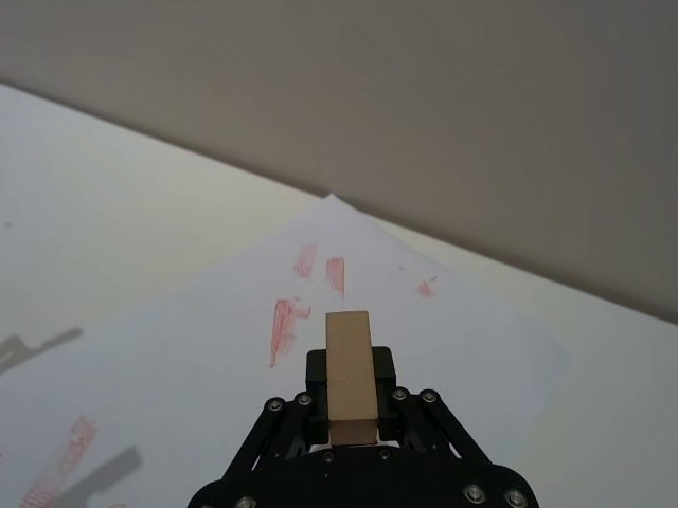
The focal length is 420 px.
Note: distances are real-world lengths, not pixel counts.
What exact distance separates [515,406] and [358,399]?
145 mm

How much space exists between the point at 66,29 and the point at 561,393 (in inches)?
19.25

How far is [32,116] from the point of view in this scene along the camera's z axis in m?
0.406

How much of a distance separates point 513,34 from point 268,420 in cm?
24.2

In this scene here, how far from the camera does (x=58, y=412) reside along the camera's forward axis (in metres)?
0.219

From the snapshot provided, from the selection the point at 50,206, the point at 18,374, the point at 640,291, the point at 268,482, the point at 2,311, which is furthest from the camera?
the point at 50,206

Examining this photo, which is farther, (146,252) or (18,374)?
(146,252)

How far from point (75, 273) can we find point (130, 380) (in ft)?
0.316

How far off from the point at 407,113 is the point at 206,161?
0.196m

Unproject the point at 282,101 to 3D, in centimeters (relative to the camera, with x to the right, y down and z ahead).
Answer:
(-4.6, -11.9, 32.4)

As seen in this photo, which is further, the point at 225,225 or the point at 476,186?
the point at 225,225

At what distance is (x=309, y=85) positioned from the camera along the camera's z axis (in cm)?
30.6

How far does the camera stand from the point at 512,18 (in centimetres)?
23.4

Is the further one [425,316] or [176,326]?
[425,316]

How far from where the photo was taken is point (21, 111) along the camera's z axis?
1.347 feet

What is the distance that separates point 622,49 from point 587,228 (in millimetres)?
115

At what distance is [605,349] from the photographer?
0.278 metres

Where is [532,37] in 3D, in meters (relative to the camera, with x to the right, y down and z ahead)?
(0.109, -0.124, 0.235)

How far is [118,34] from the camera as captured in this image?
34.8 cm

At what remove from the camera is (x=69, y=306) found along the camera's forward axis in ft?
0.862

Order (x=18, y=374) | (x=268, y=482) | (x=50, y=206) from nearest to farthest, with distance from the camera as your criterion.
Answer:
(x=268, y=482) < (x=18, y=374) < (x=50, y=206)

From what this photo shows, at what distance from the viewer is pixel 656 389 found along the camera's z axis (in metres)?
0.260

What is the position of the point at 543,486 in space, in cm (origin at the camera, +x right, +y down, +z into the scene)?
(10.6, 12.1, 21.5)
